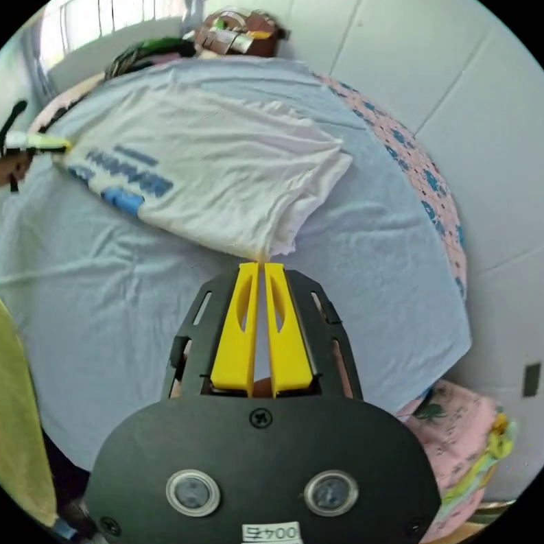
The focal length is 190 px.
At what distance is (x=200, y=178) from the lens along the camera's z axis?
27.6 cm

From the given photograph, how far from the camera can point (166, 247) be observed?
0.233 meters

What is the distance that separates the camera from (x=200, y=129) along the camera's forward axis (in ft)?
1.025

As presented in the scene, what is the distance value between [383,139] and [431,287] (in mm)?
465

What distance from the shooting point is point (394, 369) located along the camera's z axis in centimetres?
24.2

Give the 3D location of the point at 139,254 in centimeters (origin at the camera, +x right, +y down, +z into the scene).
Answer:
(-17.9, -2.5, 22.4)

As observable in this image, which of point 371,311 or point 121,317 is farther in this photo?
point 371,311

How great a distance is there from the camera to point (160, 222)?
24.2 centimetres

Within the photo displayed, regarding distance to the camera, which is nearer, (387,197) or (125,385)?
(125,385)

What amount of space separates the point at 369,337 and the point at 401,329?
0.071m

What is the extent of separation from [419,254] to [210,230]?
0.387 m

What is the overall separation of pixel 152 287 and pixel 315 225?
0.247 meters

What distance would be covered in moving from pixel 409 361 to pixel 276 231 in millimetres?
300

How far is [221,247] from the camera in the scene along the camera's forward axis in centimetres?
23.9

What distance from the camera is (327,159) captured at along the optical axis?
12.97 inches

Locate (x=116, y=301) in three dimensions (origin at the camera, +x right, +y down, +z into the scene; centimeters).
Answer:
(-20.3, 3.8, 20.0)

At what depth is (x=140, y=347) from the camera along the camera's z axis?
190mm

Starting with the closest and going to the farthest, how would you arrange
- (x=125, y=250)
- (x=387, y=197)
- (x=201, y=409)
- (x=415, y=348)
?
(x=201, y=409) < (x=125, y=250) < (x=415, y=348) < (x=387, y=197)

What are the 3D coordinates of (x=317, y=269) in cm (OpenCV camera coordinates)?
(6.4, -0.3, 26.7)

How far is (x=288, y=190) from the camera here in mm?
286

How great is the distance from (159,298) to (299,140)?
1.237 ft

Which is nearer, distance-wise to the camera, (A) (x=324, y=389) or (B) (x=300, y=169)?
(A) (x=324, y=389)

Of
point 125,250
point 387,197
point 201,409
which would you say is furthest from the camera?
point 387,197
